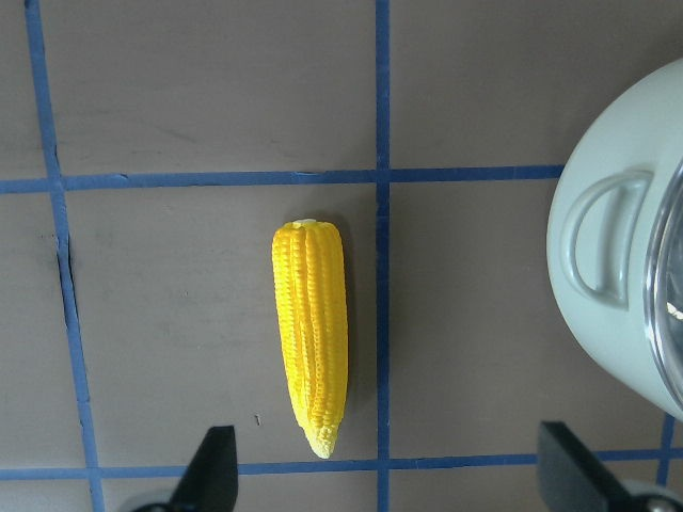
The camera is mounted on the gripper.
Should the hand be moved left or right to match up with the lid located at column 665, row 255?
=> right
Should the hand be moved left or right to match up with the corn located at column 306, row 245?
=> left
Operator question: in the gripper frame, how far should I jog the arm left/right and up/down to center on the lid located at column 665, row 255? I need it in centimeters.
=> 14.6 cm right, then 5.0 cm up
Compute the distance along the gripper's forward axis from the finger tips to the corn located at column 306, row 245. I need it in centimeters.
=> around 17.3 cm
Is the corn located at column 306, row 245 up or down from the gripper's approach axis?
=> up
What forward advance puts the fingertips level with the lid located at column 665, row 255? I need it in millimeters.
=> around 88 mm
